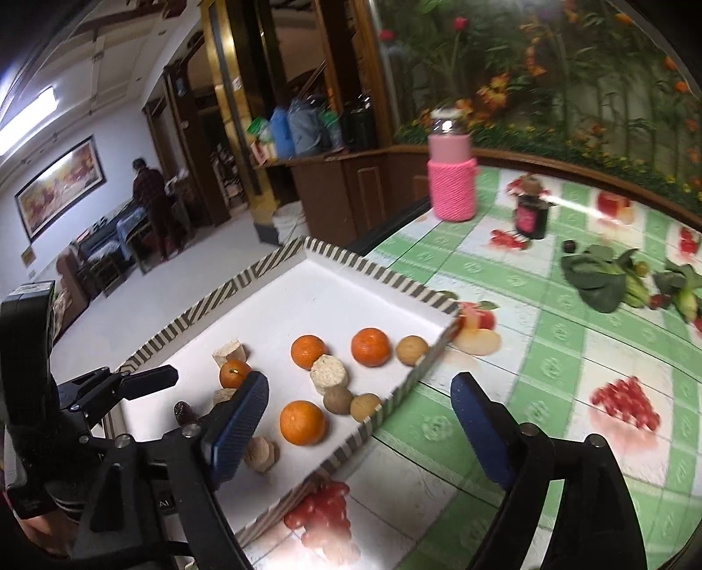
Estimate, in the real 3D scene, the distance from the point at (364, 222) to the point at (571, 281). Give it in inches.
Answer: About 53.8in.
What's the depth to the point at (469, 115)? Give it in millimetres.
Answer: Somewhere near 929mm.
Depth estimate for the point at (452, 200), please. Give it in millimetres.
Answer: 396mm, roughly.
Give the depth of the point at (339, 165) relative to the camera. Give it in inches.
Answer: Roughly 50.6in.
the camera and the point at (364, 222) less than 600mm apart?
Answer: Nope
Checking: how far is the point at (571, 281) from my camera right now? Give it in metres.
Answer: Around 0.260m.
